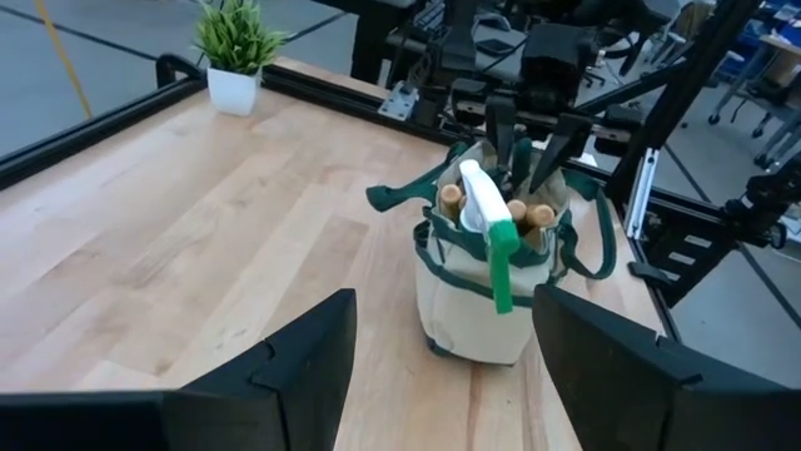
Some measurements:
In this image, the depth of the spray bottle located at (492, 226) is roughly 23 cm.
To bring the tool in line with the spray bottle located at (492, 226), nudge it right.
